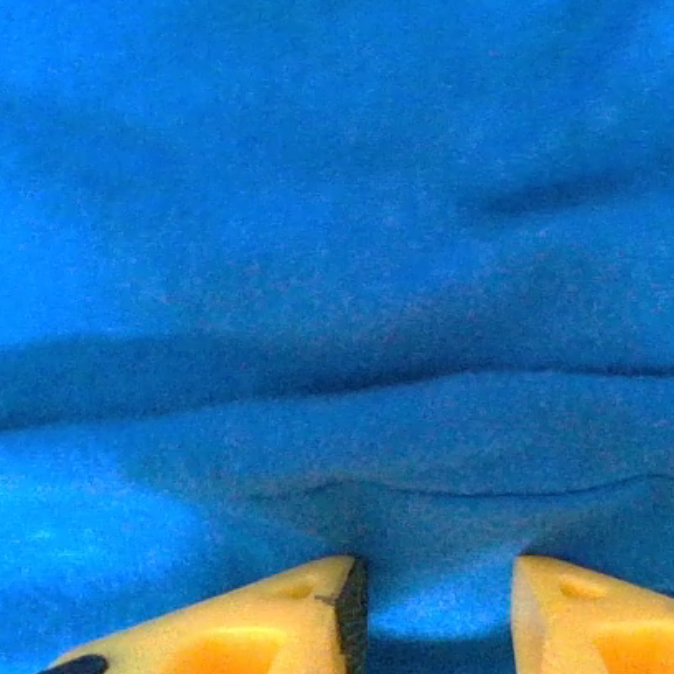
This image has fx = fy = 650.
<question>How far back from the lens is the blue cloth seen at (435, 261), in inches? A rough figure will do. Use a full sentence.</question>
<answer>From the viewpoint of this photo, the blue cloth is 3 inches away.</answer>
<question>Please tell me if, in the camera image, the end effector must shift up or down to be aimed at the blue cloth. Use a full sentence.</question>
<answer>From the wrist cam's viewpoint, getting the tool on the blue cloth means going up.</answer>
